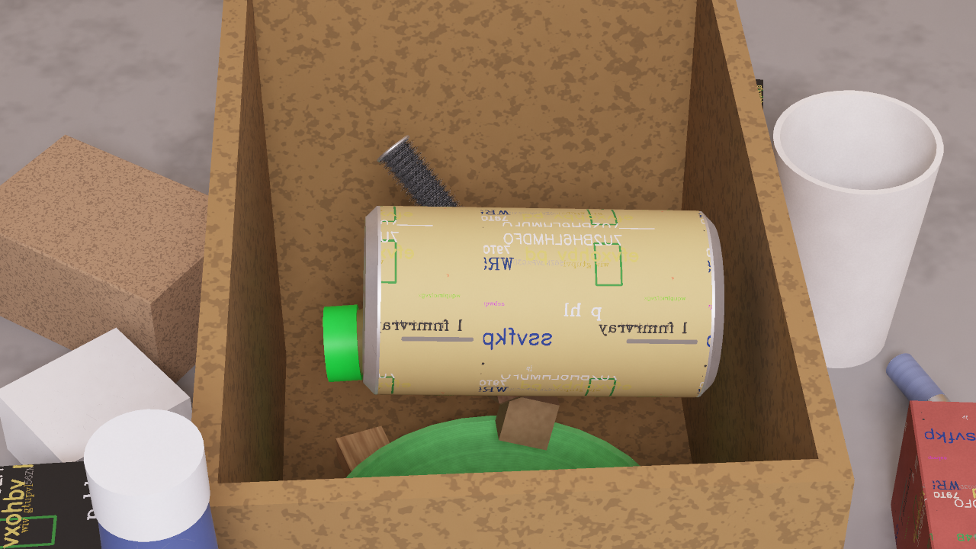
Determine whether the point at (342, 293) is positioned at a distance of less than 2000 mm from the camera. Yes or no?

Yes

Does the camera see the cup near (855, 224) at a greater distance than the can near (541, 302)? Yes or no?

Yes

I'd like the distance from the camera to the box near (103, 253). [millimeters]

Approximately 955 mm

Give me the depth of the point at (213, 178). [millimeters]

Approximately 737 mm

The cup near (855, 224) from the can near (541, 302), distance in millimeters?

Approximately 250 mm

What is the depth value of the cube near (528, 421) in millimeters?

Approximately 869 mm

